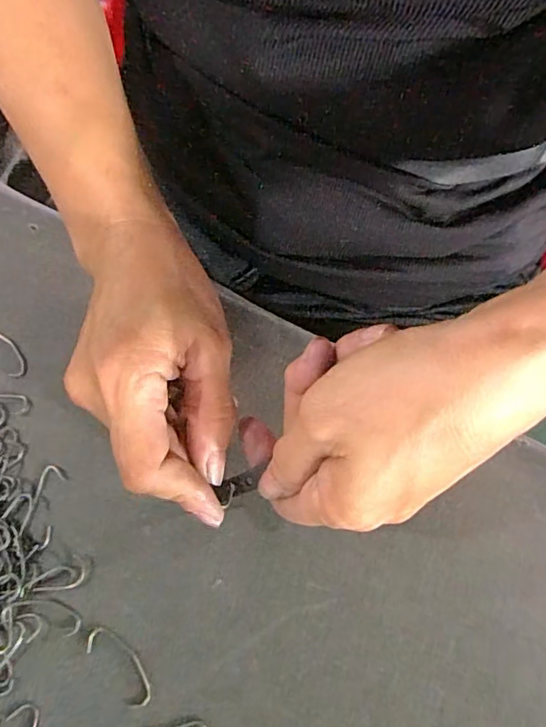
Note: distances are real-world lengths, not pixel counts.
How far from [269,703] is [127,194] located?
0.727 feet

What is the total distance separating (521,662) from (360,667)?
0.07 m

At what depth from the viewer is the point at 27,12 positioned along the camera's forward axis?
213 millimetres

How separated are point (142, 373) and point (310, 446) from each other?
0.218 feet

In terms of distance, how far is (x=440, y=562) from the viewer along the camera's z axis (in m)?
0.23

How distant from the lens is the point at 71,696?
214mm

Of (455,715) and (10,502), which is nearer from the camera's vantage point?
(455,715)

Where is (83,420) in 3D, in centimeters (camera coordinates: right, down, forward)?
(-9.1, 2.8, 25.2)

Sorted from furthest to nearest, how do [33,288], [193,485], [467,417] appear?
[33,288] → [193,485] → [467,417]

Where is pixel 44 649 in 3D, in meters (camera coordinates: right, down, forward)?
(-0.096, 0.120, 0.219)

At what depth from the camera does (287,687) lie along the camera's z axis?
0.22 meters

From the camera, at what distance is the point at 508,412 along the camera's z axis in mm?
147

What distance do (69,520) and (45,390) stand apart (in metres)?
0.07

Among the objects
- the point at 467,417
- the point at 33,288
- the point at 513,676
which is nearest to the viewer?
the point at 467,417

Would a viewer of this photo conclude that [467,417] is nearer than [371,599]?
Yes

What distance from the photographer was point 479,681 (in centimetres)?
21.8

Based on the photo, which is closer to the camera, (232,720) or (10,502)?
(232,720)

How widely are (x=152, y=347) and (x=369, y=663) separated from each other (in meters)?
0.16

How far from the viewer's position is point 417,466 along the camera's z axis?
155 millimetres

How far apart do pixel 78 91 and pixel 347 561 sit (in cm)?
23.4

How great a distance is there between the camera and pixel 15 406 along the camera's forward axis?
25.4 centimetres

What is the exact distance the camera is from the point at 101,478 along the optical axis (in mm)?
243

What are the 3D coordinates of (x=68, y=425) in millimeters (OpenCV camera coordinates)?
(-98, 30, 251)
